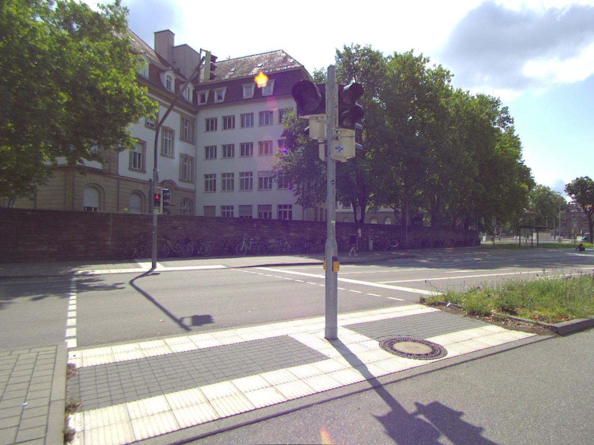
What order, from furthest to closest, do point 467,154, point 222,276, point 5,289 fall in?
point 467,154
point 222,276
point 5,289

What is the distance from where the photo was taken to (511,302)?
21.6ft

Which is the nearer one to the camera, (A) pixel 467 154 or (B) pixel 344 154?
(B) pixel 344 154

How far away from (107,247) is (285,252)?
9936mm

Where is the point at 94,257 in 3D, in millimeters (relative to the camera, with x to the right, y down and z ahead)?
(-9465, 1601, 17080)

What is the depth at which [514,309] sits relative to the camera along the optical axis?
600cm

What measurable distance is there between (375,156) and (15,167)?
70.0 ft

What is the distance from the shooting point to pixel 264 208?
38.9 meters

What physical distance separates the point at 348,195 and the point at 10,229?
64.4 feet

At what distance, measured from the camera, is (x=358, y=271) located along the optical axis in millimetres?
13387

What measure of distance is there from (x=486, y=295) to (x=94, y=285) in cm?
917

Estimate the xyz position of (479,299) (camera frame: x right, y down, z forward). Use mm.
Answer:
(3259, 1318, 6512)

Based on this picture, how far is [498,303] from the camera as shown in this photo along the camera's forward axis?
6.26 metres

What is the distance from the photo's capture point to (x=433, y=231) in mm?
40876

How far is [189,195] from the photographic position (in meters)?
41.5

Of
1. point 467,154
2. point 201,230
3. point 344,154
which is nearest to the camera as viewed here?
point 344,154

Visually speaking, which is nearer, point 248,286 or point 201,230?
point 248,286

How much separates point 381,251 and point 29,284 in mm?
21472

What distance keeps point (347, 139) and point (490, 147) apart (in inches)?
1214

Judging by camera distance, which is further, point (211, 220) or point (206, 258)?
point (211, 220)

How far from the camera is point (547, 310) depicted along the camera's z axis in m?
5.96

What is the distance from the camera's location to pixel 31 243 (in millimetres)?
16201

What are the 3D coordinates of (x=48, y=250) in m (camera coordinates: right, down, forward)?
(-11.35, 1.21, 16.62)
